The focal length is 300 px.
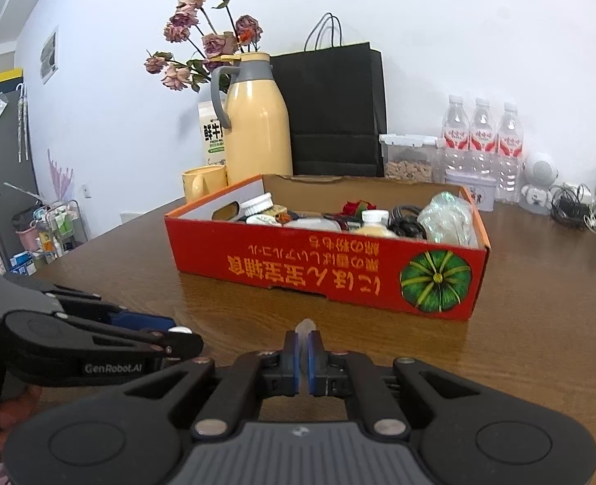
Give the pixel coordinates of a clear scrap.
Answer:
(306, 325)

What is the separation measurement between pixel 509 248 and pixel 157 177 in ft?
3.809

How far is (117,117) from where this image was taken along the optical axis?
1.089 metres

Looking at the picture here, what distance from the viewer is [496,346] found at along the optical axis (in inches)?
7.67

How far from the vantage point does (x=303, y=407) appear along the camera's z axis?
17.0 centimetres

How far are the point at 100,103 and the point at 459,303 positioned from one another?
5.163 ft

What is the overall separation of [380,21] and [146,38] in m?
0.873

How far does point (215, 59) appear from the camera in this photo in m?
0.567

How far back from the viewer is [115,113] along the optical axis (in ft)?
3.562

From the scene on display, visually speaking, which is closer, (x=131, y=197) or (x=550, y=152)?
(x=550, y=152)

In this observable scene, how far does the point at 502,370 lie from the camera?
0.171 metres

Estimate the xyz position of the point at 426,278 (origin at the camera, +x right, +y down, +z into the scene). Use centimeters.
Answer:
(10.2, 2.7, 22.5)

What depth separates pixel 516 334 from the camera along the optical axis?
201 mm

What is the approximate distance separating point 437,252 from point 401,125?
536mm

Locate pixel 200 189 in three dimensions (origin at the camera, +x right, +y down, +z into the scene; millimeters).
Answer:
(-186, -103, 553)

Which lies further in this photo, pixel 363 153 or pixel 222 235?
pixel 363 153

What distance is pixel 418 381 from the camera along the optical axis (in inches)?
2.82

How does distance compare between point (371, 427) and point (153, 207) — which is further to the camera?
point (153, 207)
